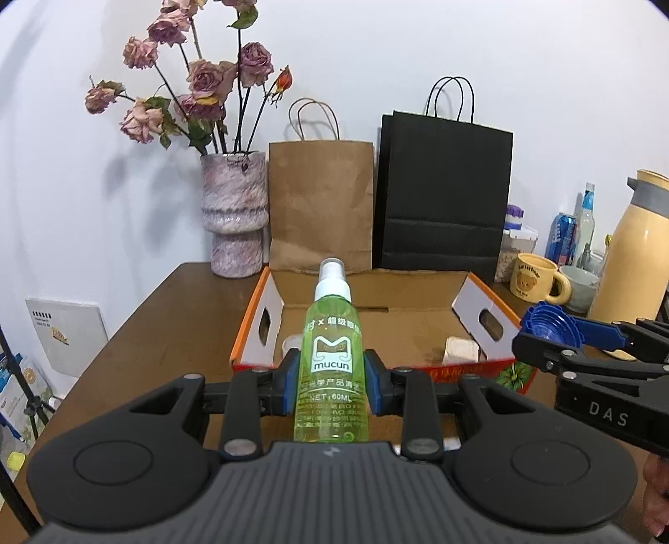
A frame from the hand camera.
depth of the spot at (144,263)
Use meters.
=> about 0.690 meters
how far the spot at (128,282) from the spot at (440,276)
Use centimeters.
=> about 75.5 centimeters
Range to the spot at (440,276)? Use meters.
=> about 0.478 meters
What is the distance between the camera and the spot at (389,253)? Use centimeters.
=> about 57.6 centimeters
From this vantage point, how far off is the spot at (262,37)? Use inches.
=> about 19.4 inches
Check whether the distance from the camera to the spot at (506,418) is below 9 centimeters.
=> yes
